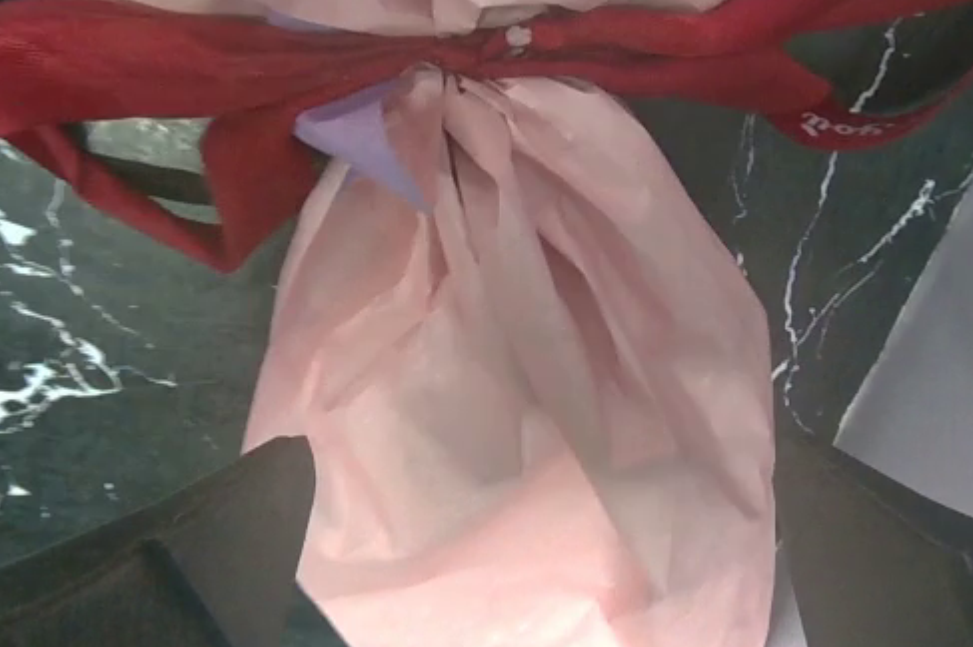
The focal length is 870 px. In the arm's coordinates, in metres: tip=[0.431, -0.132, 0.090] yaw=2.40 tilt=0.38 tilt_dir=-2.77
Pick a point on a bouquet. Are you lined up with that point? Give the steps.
Bouquet: at (524, 310)
Spot straight below the gripper: (500, 412)
Offset right in the picture ~ 0.005 m
Offset up in the picture ~ 0.018 m
Picture right, in the arm's axes = (cos(yaw), sin(yaw)) = (cos(2.40), sin(2.40)) = (-0.737, 0.675)
Picture up, in the arm's axes = (-sin(yaw), cos(yaw)) = (-0.675, -0.737)
Move = offset right * picture right + offset up * picture up = 0.005 * (-0.737, 0.675) + 0.018 * (-0.675, -0.737) = (-0.016, -0.010) m
New position = tip + move = (0.431, -0.132) + (-0.016, -0.010) = (0.415, -0.142) m
Distance to move = sqrt((-0.016)**2 + (-0.010)**2) = 0.019 m
Lined up (within 0.02 m)? 0.019 < 0.02, so yes
